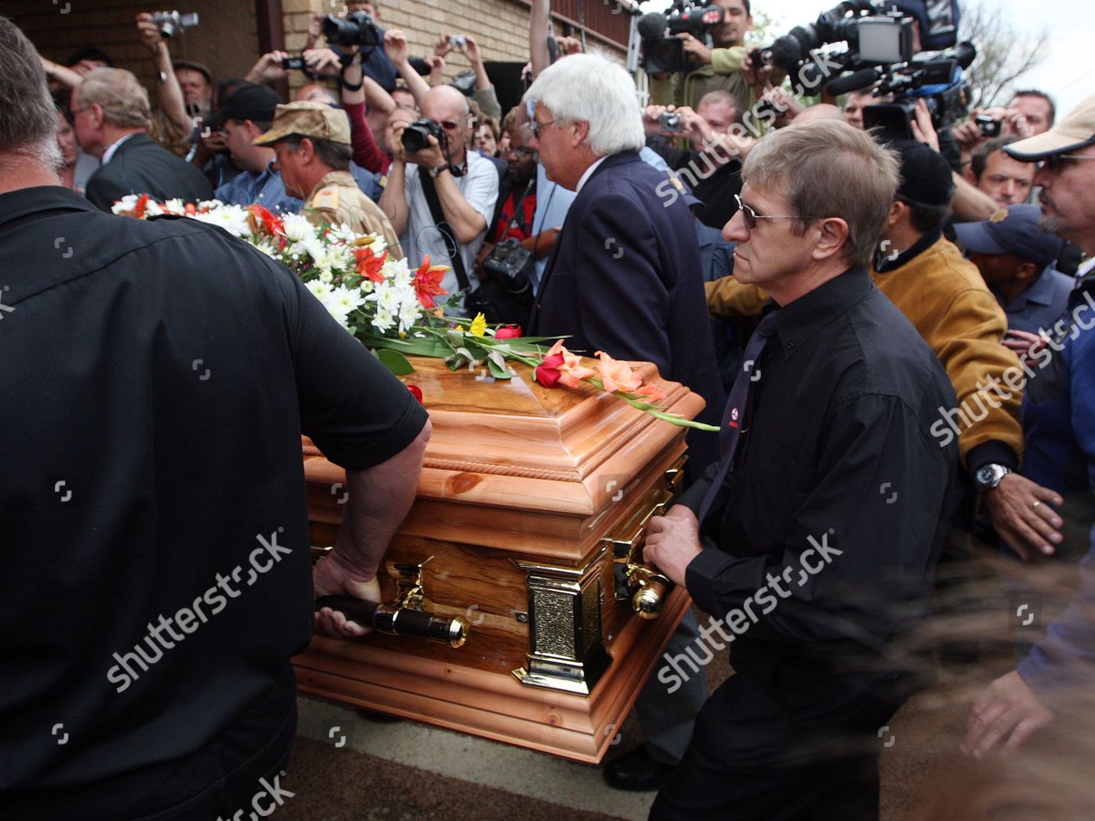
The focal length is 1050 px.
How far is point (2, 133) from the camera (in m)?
1.05
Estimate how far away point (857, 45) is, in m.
2.50
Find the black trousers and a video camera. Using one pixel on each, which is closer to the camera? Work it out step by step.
Black trousers: pixel (783, 749), depth ≈ 140.9 cm
Video camera: pixel (868, 32), depth ≈ 245.6 cm
Comparison: 140.9 < 245.6
Answer: black trousers
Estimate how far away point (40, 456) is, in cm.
101.1
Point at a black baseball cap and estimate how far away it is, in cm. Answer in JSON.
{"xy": [1011, 234], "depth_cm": 219.7}
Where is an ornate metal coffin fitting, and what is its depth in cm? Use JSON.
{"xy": [564, 628], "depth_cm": 137.6}
